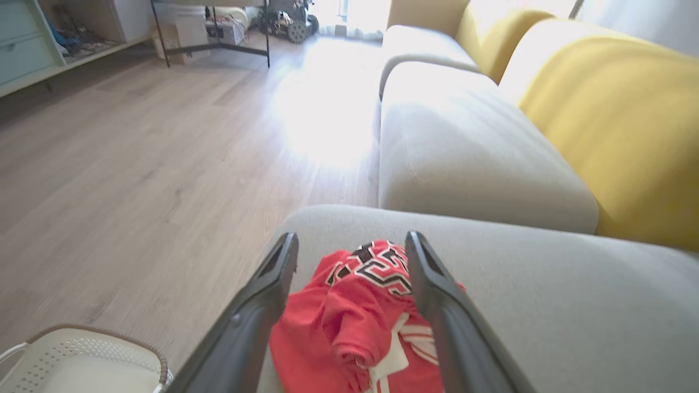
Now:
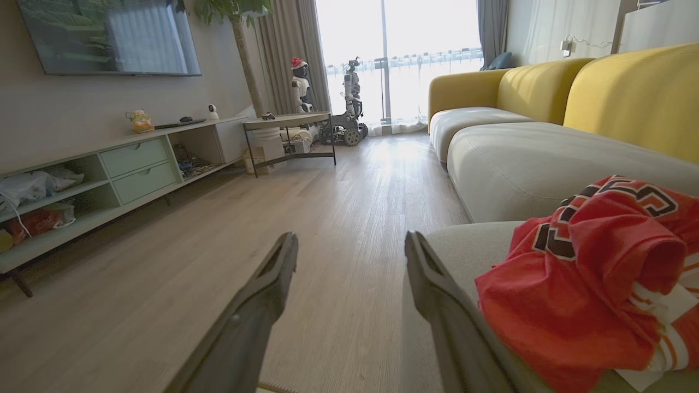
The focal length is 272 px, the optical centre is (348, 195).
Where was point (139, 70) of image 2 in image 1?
out of view
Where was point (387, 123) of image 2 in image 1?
[343, 22]
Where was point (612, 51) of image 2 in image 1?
[573, 11]
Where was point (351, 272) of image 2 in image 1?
[250, 210]
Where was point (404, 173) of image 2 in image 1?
[340, 95]
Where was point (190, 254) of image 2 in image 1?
[73, 166]
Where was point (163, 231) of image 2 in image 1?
[42, 129]
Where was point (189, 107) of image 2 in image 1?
out of view
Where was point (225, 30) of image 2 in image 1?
out of view
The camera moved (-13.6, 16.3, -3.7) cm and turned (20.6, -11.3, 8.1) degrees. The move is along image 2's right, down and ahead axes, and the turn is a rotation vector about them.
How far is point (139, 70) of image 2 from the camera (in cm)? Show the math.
In image 1: out of view, so can't triangulate
Depth ≈ 182.0 cm
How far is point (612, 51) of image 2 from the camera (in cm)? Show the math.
In image 1: (573, 11)
Lens distortion: too large to triangulate
Depth ≈ 147.1 cm
